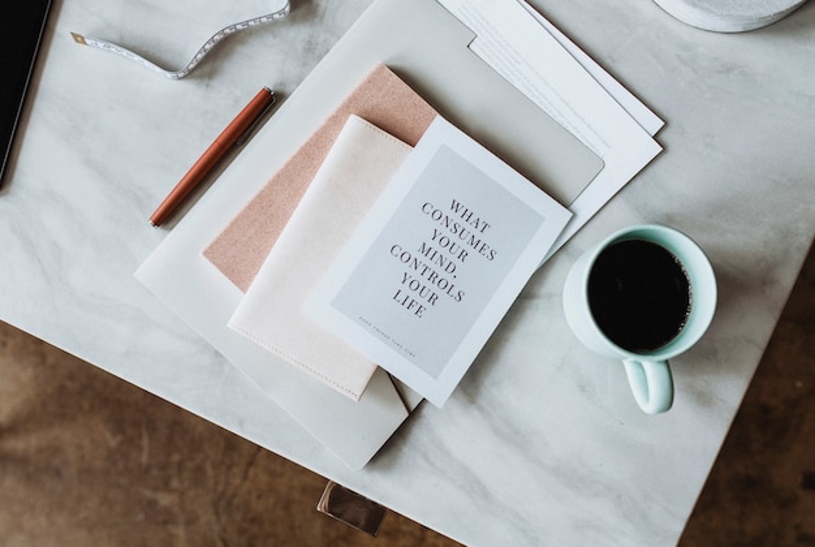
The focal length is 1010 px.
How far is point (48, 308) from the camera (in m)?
0.78
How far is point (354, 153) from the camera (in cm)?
74.4
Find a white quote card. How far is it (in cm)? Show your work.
Pixel: (438, 261)
Endpoints: (372, 360), (503, 164)
Apparent span = √((503 − 372)² + (360 − 164)²) = 236 px
Physical span ≈ 17.3 cm
Distance = focal length × physical span / apparent span = 1010 × 17.3 / 236 = 74.0 cm
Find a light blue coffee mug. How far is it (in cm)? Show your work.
Pixel: (656, 360)
Endpoints: (639, 406), (651, 224)
Apparent span = √((651 − 639)² + (406 − 224)²) = 182 px
Physical span ≈ 12.6 cm
Distance = focal length × physical span / apparent span = 1010 × 12.6 / 182 = 69.9 cm
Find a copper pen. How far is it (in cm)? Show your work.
Pixel: (215, 154)
Endpoints: (151, 223), (271, 90)
Apparent span = √((271 − 151)² + (223 − 90)²) = 179 px
Physical span ≈ 13.5 cm
Distance = focal length × physical span / apparent span = 1010 × 13.5 / 179 = 76.2 cm
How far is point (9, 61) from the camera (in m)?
0.77
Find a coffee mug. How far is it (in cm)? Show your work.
Pixel: (642, 305)
Endpoints: (638, 225), (649, 413)
Apparent span = √((649 − 638)² + (413 − 225)²) = 188 px
Physical span ≈ 13.2 cm
Distance = focal length × physical span / apparent span = 1010 × 13.2 / 188 = 70.9 cm
